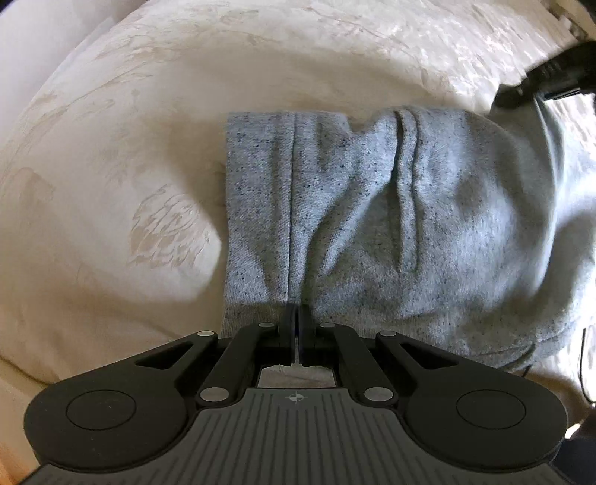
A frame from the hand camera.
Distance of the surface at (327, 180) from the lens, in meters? It's roughly 0.146 meters from the lens.
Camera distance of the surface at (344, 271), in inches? Depth: 5.6 inches.
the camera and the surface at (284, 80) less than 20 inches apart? yes
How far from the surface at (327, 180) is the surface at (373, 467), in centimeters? Best guess: 13.3 centimeters.
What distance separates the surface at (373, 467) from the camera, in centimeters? Approximately 3.8 centimeters.
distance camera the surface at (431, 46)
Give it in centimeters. About 26.2 centimeters.
